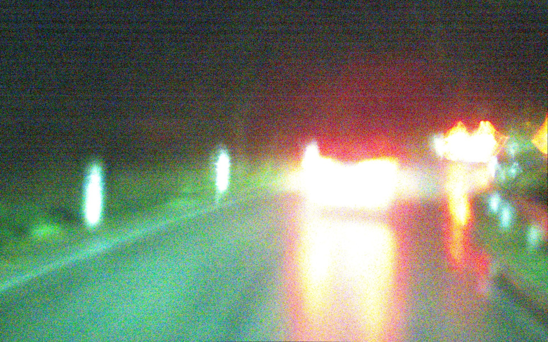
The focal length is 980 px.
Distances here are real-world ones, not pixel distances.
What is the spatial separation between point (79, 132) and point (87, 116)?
1.56 meters

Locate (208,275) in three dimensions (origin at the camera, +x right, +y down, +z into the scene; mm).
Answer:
(-764, 1283, 11657)

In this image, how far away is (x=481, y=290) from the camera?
35.6 ft

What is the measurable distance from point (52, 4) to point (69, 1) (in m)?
0.89

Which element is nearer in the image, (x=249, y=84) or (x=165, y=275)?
(x=165, y=275)

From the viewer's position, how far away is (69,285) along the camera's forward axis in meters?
10.8

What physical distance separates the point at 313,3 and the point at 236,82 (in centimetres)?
441

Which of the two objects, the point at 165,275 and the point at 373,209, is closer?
the point at 165,275

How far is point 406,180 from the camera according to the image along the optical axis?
19503 mm

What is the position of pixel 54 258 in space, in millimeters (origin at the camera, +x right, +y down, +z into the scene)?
(-2972, 1240, 13358)

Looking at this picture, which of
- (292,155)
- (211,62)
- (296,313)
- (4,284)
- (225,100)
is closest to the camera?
(296,313)

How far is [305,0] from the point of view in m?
38.2

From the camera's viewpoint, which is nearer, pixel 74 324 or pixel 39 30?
pixel 74 324

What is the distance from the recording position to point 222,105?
121ft

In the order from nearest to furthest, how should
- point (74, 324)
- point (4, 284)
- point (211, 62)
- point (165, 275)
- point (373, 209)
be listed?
1. point (74, 324)
2. point (4, 284)
3. point (165, 275)
4. point (373, 209)
5. point (211, 62)

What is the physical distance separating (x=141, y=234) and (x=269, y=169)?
29.2 meters

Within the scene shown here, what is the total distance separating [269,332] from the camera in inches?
333

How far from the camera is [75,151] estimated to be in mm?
32468

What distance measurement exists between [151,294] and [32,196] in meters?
23.0

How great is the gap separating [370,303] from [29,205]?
2141 centimetres

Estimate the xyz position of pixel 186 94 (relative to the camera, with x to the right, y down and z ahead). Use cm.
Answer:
(-312, -264, 3550)

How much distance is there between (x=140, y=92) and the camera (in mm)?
37328

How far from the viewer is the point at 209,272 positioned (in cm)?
1207
